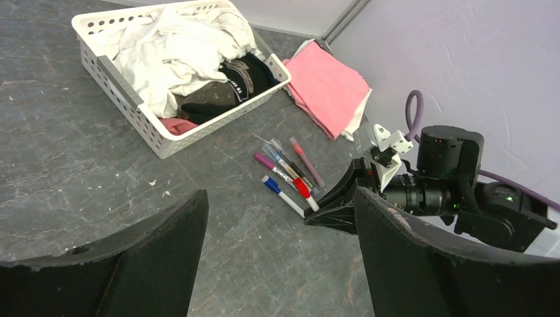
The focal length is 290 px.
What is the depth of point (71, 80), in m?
0.41
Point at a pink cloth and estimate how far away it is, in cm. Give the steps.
Position in the image: (327, 86)
Edge pixels: (294, 56), (353, 114)
Size in pixels = √((353 - 294)² + (114 - 56)²) = 83 px
Physical size ≈ 20.3 cm
Depth = focal length × physical size / size in pixels = 290 × 20.3 / 83 = 70.9 cm
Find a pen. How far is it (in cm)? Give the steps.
Position in the image: (298, 148)
Edge pixels: (290, 138), (323, 186)
Size in pixels = √((323 - 290)² + (186 - 138)²) = 58 px
Physical size ≈ 12.1 cm
Depth = focal length × physical size / size in pixels = 290 × 12.1 / 58 = 60.5 cm
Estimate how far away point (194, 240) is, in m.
0.12
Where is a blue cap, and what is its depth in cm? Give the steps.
Position in the image: (267, 179)
Edge pixels: (264, 176), (279, 192)
Size in pixels = √((279 - 264)² + (192 - 176)²) = 22 px
Physical size ≈ 3.9 cm
Depth = focal length × physical size / size in pixels = 290 × 3.9 / 22 = 51.4 cm
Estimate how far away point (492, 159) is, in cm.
63.5
